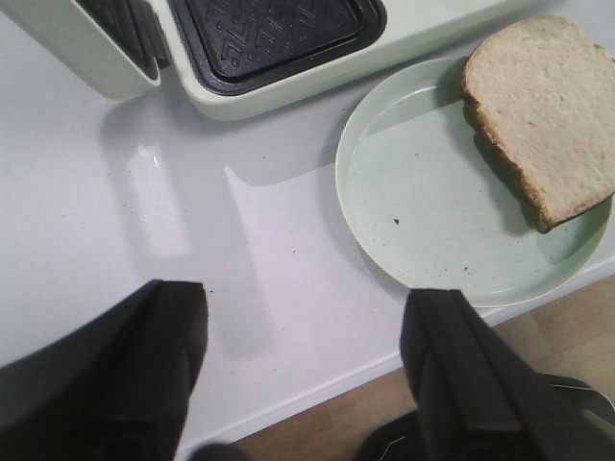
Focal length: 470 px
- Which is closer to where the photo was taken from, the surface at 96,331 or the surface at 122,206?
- the surface at 96,331
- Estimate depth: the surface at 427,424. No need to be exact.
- around 9 centimeters
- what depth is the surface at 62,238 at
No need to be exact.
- around 35 centimeters
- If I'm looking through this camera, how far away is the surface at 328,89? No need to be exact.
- around 38 centimeters
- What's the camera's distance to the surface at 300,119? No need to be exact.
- around 37 centimeters
